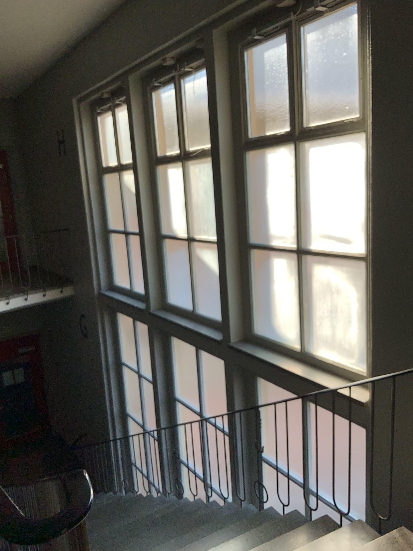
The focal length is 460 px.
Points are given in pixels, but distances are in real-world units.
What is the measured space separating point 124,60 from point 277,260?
2.85 meters

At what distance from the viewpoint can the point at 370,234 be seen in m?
2.70

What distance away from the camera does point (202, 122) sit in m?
4.77

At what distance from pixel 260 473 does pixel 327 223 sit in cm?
256

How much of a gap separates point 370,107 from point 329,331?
161 cm

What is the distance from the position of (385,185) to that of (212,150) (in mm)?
1838

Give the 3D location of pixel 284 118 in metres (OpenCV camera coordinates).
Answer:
(0.64, -1.30, 3.88)

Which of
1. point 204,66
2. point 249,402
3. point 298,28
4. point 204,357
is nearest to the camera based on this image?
point 298,28

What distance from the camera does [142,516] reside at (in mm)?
4426

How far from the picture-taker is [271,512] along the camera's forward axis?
147 inches

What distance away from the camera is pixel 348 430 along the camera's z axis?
11.4 ft

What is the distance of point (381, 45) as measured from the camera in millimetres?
2510

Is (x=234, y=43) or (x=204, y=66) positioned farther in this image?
(x=204, y=66)

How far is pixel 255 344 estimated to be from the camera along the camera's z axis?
4180mm

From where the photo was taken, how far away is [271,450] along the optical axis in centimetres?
429

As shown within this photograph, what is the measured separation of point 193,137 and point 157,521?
376 cm

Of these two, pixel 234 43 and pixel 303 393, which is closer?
pixel 303 393

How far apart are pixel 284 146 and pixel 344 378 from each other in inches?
71.4

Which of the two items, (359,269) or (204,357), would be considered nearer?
(359,269)

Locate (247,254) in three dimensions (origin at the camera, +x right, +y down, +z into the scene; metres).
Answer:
(0.36, -0.18, 4.15)

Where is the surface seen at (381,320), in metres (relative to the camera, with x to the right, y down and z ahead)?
(1.03, 0.28, 2.75)

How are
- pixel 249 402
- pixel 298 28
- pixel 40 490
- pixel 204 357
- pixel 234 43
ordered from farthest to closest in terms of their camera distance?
pixel 204 357 > pixel 249 402 > pixel 234 43 > pixel 298 28 > pixel 40 490

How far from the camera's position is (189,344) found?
486cm
